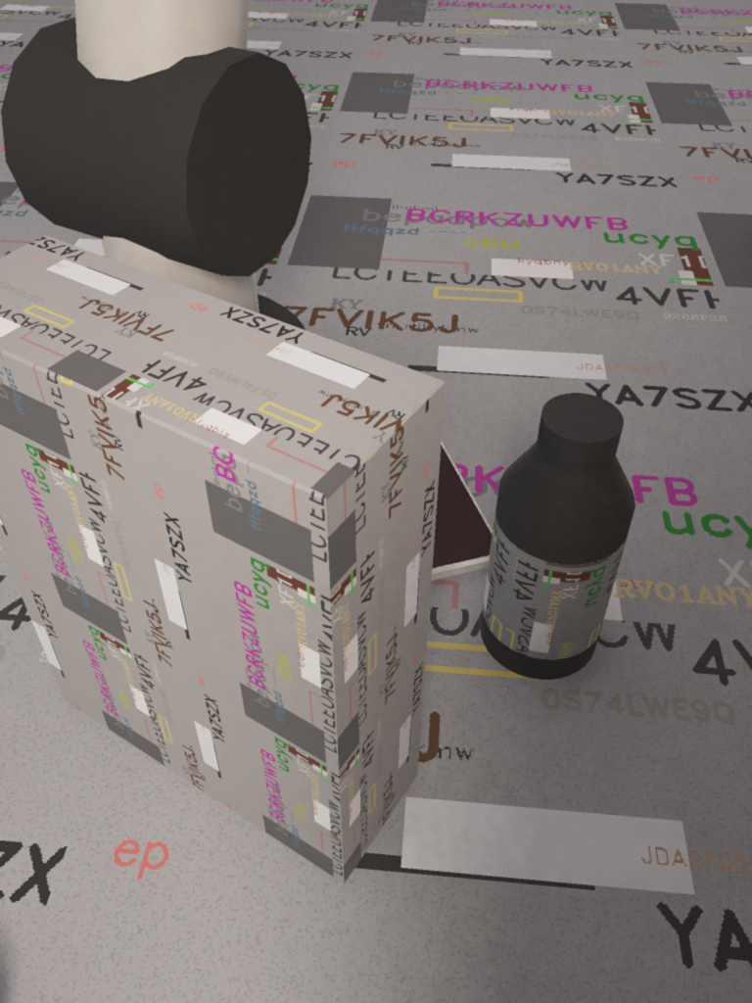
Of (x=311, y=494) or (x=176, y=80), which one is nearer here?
(x=311, y=494)

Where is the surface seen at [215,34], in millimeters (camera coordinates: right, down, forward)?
(-73, -212, 399)

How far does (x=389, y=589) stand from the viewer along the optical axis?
0.810 feet

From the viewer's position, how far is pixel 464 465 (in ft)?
1.633

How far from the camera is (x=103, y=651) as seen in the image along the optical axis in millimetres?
321

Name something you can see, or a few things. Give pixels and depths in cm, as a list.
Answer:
- bottle (557, 541): 33.3 cm

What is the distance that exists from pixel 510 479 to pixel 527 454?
1.2 cm

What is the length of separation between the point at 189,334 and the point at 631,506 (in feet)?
0.616

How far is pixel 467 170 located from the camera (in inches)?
31.31

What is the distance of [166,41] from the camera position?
15.31 inches

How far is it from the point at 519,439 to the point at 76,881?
0.325 m

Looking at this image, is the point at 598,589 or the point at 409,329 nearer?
the point at 598,589

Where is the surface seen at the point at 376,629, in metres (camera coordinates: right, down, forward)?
(0.000, 0.036, 0.250)

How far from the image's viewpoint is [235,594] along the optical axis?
0.786ft

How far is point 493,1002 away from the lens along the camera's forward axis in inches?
11.66

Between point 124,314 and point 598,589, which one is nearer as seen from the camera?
point 124,314

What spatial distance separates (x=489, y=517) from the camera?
18.39 inches

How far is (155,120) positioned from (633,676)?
326 millimetres
